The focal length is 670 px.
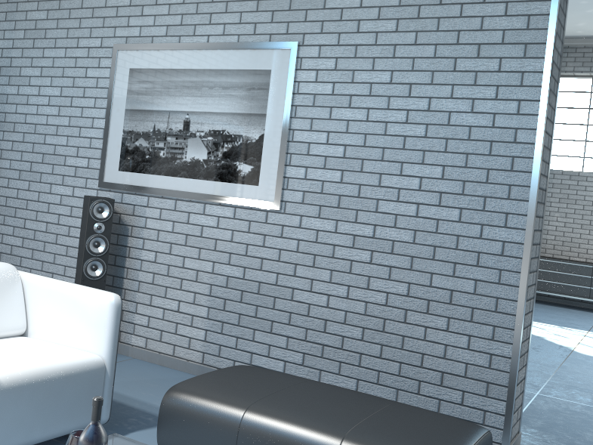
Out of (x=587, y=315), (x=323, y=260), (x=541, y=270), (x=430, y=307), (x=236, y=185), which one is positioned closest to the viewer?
(x=430, y=307)

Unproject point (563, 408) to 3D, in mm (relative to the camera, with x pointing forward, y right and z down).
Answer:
(4406, 1755, 1222)

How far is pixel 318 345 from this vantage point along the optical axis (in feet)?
12.7

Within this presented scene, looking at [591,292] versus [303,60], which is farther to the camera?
[591,292]

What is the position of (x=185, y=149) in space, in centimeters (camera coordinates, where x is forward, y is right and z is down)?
(436, -72, -47)

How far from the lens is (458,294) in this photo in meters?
3.48

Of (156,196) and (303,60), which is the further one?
(156,196)

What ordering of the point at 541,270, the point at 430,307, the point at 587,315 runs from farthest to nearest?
the point at 541,270 > the point at 587,315 > the point at 430,307

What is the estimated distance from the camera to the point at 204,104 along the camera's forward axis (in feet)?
14.1

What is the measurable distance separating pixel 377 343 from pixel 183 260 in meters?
1.41

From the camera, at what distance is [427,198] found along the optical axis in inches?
140

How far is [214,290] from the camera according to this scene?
4.24 m

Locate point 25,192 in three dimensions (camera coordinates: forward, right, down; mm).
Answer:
(5116, -2048, -230)

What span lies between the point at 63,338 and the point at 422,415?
171 centimetres

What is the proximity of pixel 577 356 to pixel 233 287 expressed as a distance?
368 centimetres

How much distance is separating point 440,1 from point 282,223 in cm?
154

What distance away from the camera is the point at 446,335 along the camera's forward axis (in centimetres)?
351

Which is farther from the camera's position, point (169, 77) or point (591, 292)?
point (591, 292)

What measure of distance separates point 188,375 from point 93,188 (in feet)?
4.93

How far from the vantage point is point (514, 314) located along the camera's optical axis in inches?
131

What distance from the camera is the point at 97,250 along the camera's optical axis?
14.3 ft

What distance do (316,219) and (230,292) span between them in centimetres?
75

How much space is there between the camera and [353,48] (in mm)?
3796
